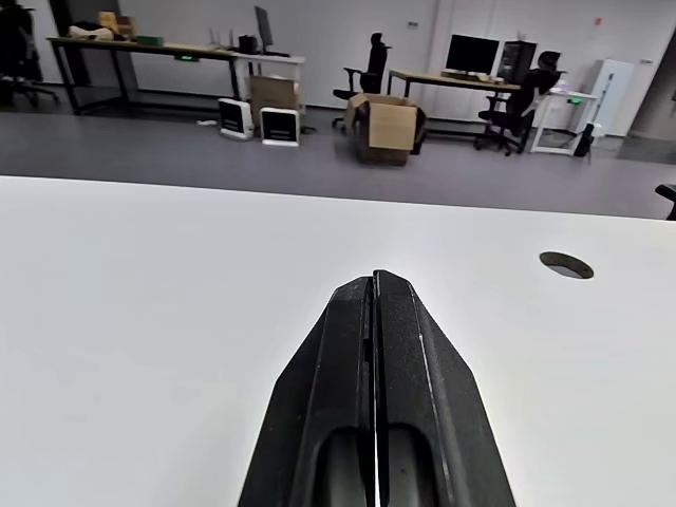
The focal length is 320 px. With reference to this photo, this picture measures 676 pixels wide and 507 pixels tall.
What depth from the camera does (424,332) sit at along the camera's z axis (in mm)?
69

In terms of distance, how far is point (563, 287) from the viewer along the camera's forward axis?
1.145 ft

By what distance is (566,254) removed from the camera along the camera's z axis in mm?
405

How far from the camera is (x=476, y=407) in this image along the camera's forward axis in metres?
0.058

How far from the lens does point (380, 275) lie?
0.090 meters

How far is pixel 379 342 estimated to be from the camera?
6.8cm

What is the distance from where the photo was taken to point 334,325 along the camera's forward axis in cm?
7.1

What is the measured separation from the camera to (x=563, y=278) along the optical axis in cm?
36.3
